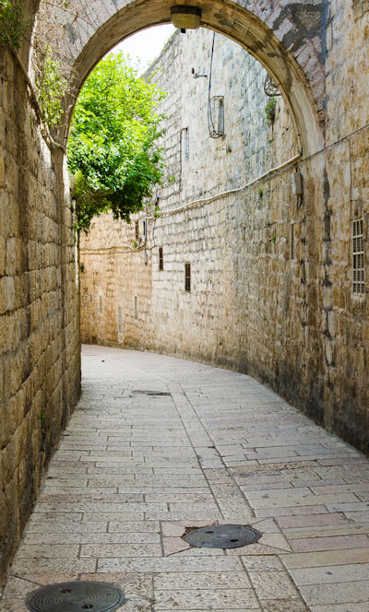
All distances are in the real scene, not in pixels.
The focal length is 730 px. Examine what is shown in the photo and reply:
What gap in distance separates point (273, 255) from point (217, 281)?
161 inches

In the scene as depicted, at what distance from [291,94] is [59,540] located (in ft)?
18.7

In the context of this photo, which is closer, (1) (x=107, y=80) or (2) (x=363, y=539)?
(2) (x=363, y=539)

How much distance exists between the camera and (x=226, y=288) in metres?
13.5

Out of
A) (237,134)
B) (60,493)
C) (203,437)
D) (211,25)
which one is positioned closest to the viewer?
(60,493)

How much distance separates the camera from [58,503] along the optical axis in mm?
4918

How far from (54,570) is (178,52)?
1499 cm

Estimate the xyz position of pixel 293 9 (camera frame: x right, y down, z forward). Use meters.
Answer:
(1.12, -3.05, 7.54)

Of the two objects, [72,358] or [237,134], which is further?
[237,134]

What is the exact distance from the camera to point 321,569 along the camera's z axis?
12.4 ft

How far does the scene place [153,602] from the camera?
3.40 m

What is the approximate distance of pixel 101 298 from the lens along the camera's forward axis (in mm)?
25750

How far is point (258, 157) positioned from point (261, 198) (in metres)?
0.67

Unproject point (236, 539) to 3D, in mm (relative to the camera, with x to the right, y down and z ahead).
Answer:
(302, 1353, 4250)

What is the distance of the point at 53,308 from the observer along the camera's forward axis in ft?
20.9

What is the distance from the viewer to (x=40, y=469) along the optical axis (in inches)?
205

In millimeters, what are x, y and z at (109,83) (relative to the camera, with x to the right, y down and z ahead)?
(-1298, -3848, 12688)

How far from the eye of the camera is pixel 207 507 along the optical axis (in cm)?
488

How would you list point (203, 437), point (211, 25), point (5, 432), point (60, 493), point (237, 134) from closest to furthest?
point (5, 432)
point (60, 493)
point (203, 437)
point (211, 25)
point (237, 134)

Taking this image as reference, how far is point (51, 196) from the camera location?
6414 mm

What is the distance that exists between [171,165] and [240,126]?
5618mm

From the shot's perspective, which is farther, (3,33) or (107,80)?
(107,80)

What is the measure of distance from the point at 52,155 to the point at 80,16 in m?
1.56
